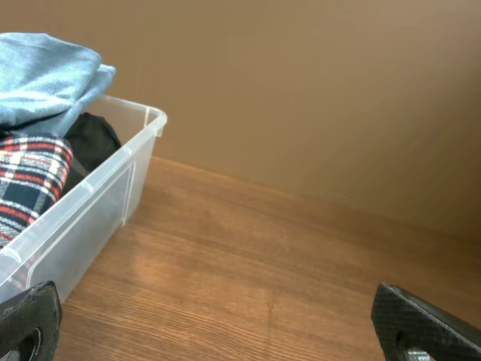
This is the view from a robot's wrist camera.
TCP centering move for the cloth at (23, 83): left: 23.7 centimetres, then up: 1.6 centimetres
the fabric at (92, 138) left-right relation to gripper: left
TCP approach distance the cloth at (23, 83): 31.6 centimetres
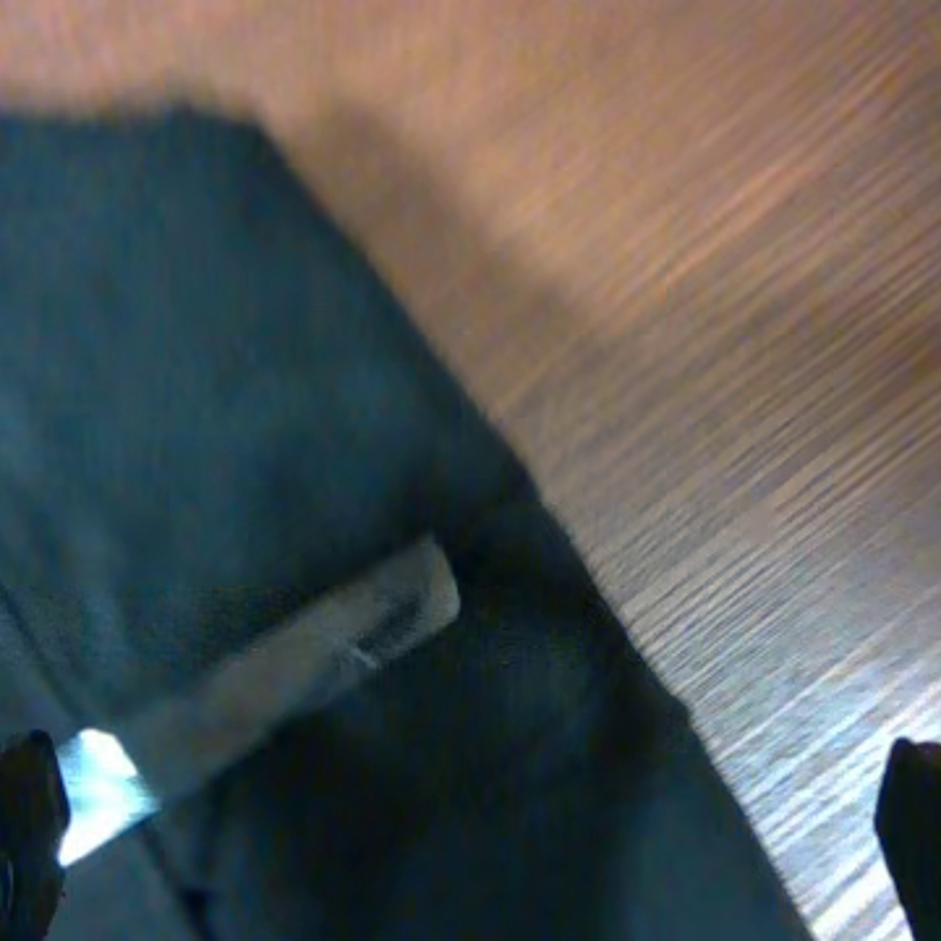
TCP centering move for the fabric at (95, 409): left: 7.8 centimetres, then up: 1.3 centimetres
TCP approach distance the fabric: 8.3 centimetres
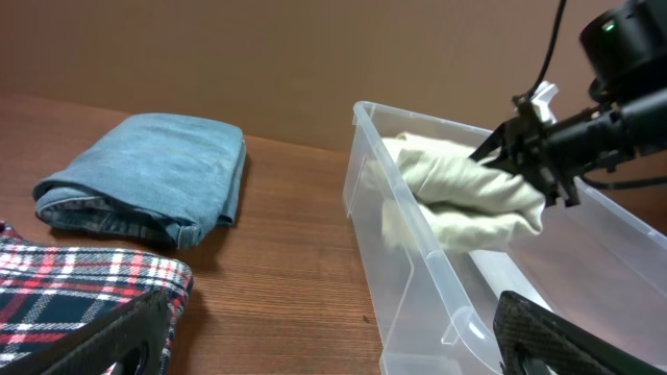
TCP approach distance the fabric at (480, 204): 22.5 centimetres
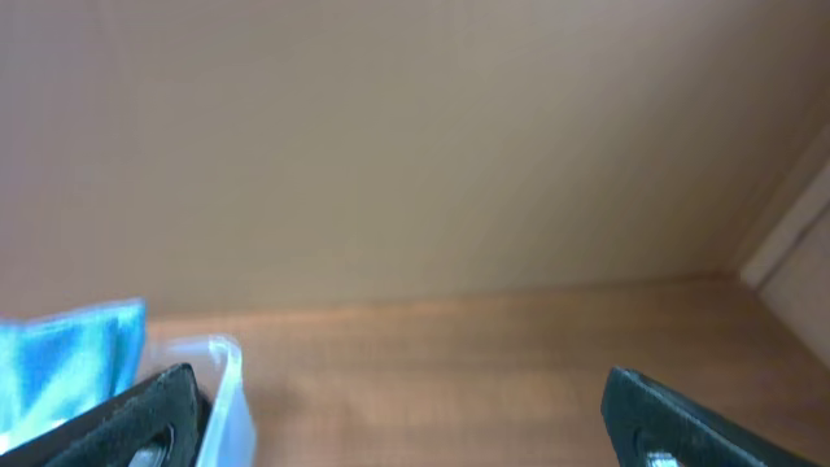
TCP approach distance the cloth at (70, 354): 20.1 centimetres
